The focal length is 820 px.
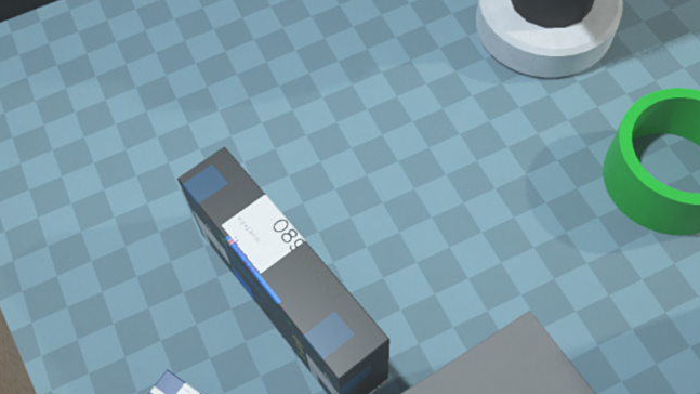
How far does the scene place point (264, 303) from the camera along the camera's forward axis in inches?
21.05

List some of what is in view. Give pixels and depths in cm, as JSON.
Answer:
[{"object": "box", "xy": [288, 280], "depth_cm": 48.9}]

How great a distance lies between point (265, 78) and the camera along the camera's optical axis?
2.178ft

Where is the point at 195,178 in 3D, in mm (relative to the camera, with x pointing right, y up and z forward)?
(-99, 12, 523)

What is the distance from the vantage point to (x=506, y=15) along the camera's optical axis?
0.641 meters

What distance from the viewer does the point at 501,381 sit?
483 mm

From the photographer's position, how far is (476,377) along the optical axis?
1.591 ft

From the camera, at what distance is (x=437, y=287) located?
22.74 inches

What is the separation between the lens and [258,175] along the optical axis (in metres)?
0.623

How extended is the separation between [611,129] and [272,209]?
0.281m

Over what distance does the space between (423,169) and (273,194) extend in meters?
0.114

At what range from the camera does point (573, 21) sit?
630 millimetres

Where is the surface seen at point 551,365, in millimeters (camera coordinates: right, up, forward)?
(117, -98, 487)

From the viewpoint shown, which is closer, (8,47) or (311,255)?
(311,255)

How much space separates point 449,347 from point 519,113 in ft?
0.645

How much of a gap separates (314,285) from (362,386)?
77mm
